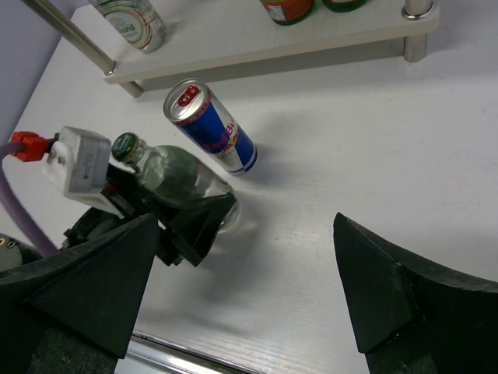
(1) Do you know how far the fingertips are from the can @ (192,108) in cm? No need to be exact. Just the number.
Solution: 18
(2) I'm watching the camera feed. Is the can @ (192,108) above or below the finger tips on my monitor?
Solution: above
